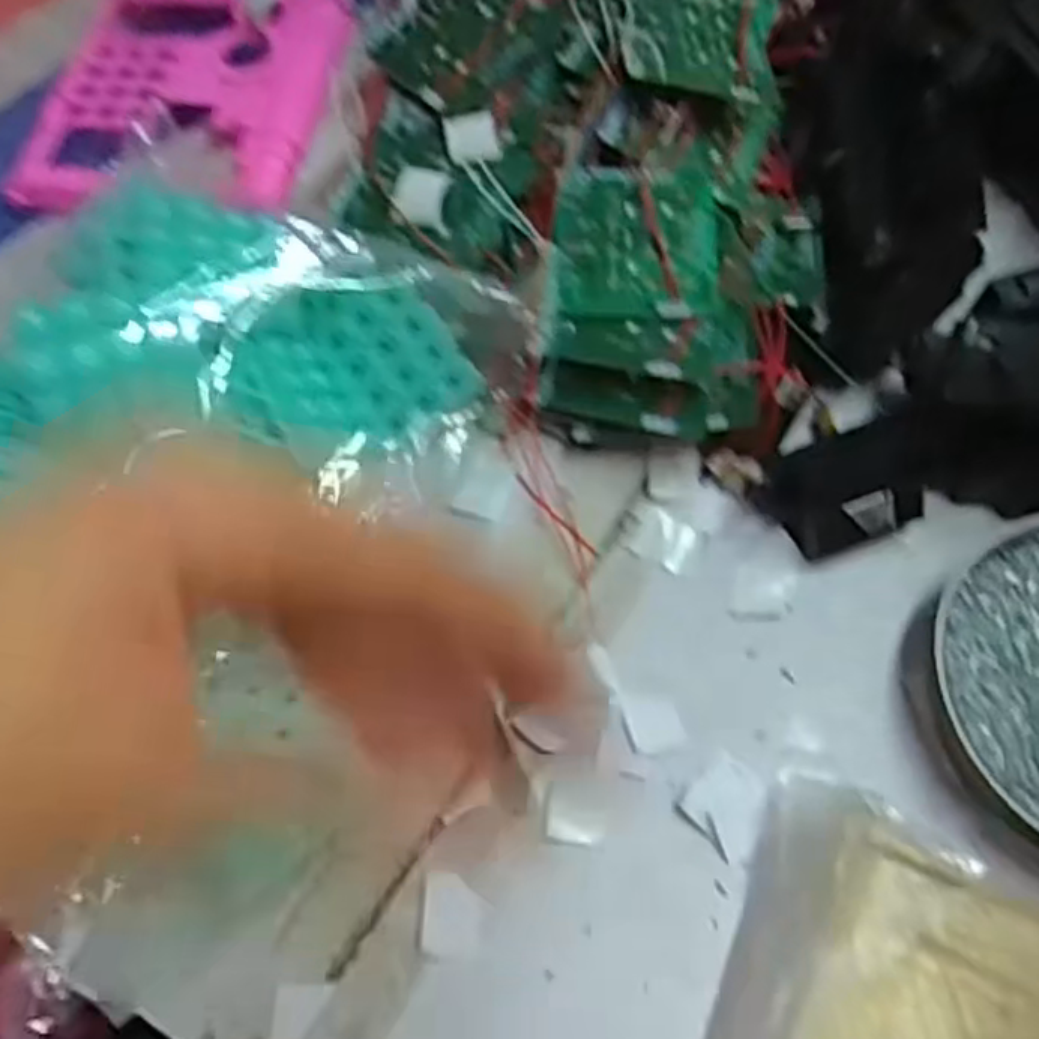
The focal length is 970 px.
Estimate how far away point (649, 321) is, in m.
0.389
